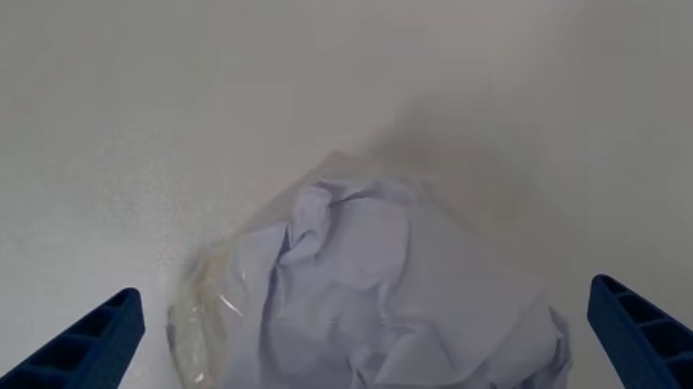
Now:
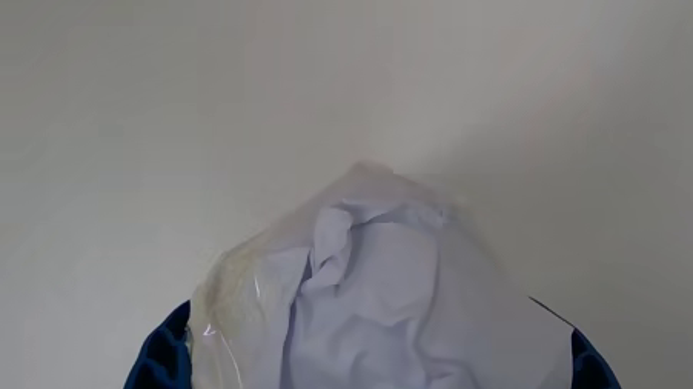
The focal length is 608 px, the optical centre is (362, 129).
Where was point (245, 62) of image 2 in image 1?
[114, 67]
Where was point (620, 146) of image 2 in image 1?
[607, 138]
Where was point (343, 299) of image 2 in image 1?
moved
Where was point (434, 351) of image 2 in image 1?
moved
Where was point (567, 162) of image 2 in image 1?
[542, 164]
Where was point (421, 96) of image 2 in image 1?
[349, 93]
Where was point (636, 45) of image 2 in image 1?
[624, 2]
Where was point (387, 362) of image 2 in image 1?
moved
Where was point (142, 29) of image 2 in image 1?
out of view
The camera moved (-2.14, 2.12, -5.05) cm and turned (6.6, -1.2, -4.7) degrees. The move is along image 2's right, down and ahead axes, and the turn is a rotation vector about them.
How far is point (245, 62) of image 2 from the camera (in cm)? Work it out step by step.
In image 1: (114, 67)
Lens distortion: small
With the camera's turn undone = (114, 67) rotated by (-6.6, 1.2, 4.7) degrees = (133, 118)
Parallax in x = 133 - 245 = -112 px
Pixels from centre = 133 - 362 = -229 px
Depth = (focal length × move right - pixels from centre × move ahead) / parallax = (608 × (-2.14) - (-229) × (-5.05)) / (-112) = (-1301.12 - 1156.45) / (-112) = -2457.57 / (-112) = 21.9 cm
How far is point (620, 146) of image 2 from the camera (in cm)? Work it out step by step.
In image 1: (607, 138)
Lens distortion: small
With the camera's turn undone = (607, 138) rotated by (-6.6, 1.2, 4.7) degrees = (620, 230)
Parallax in y = 230 - 146 = 84 px
Pixels from centre = 230 - 129 = 101 px
Depth = (focal length × move down - pixels from centre × move ahead) / parallax = (608 × 2.12 - 101 × (-5.05)) / 84 = (1288.96 - (-510.05)) / 84 = 1799.01 / 84 = 21.4 cm
